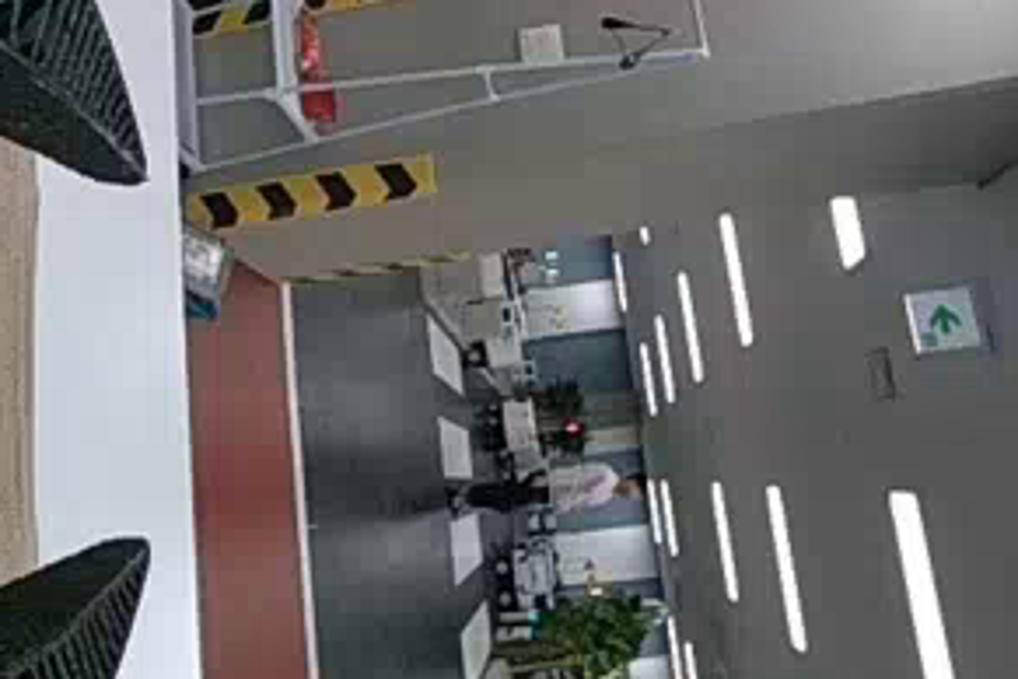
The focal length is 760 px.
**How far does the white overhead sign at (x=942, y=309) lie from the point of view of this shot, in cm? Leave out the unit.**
279.8

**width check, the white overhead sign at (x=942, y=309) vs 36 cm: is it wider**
No.

